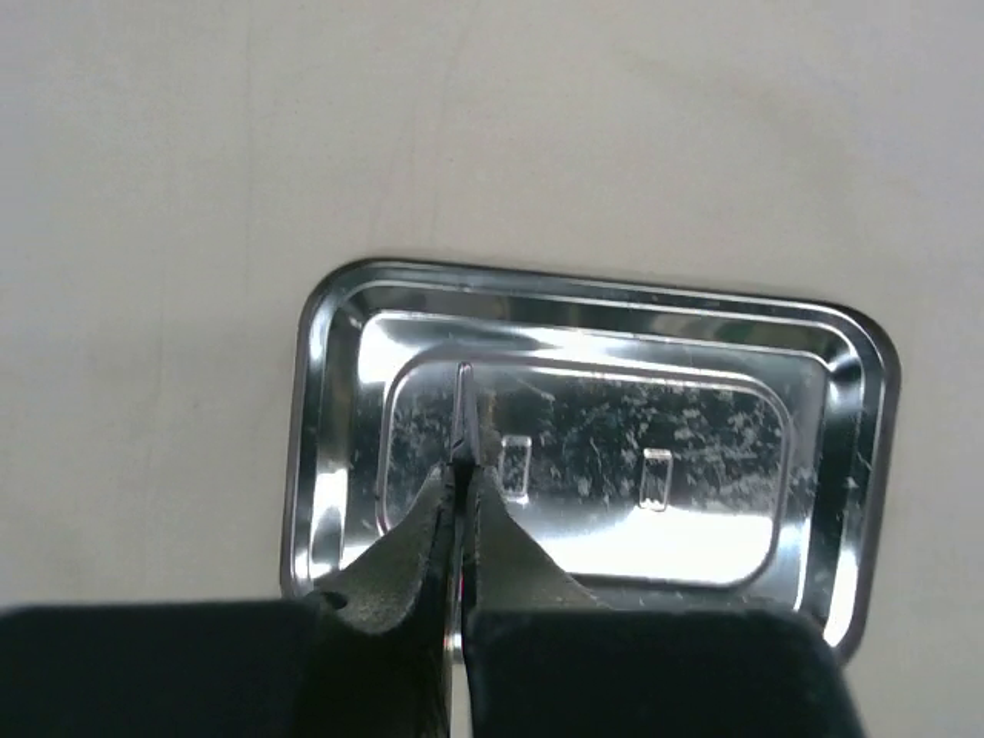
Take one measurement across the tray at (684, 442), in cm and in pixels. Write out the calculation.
Real size ≈ 24.8 cm
Edge pixels: (293, 421), (883, 485)
Size in the image = √((883 - 293)² + (485 - 421)²) = 593 px
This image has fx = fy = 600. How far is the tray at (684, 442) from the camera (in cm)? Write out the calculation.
Depth = focal length · real size / size in the image = 600 · 24.8 / 593 = 25.1 cm
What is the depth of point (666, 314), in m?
0.245
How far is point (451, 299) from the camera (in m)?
0.245
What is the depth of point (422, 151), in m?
0.242
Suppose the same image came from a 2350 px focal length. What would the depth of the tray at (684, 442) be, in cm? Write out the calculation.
Depth = focal length · real size / size in the image = 2350 · 24.8 / 593 = 98.3 cm
